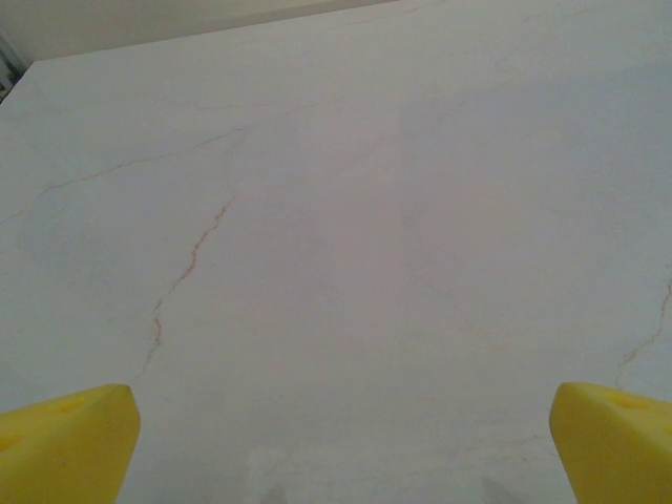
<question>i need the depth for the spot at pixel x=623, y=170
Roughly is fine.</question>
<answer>20 centimeters.</answer>
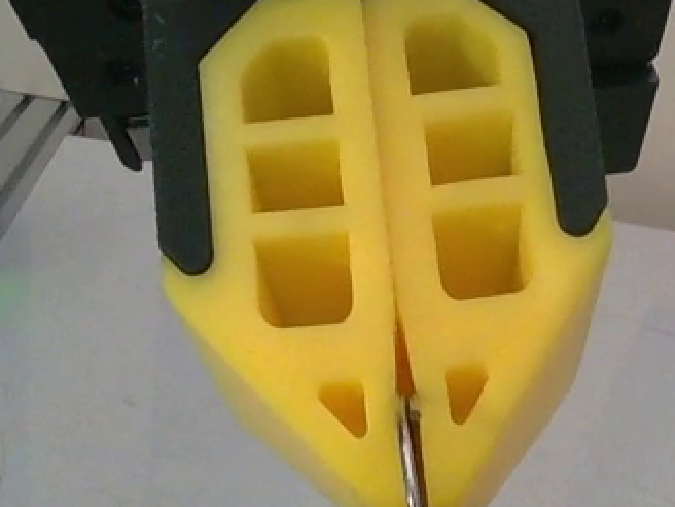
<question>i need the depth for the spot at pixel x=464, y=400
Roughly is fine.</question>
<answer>9 centimeters.</answer>
